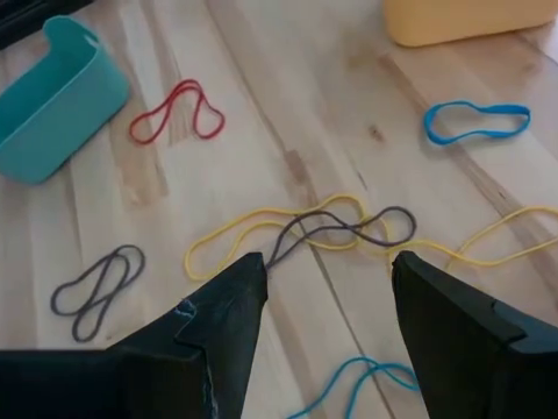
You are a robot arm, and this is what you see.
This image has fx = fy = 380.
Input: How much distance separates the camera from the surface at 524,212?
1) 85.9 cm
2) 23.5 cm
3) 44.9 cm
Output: 2
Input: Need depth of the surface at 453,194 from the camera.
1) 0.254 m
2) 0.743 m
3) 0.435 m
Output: 1
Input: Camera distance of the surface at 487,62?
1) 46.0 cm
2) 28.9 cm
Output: 2
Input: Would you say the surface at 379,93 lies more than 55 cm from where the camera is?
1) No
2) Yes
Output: 1
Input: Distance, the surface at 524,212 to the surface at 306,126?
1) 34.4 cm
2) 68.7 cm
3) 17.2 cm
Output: 3
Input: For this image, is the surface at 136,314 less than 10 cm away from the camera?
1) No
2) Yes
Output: 1
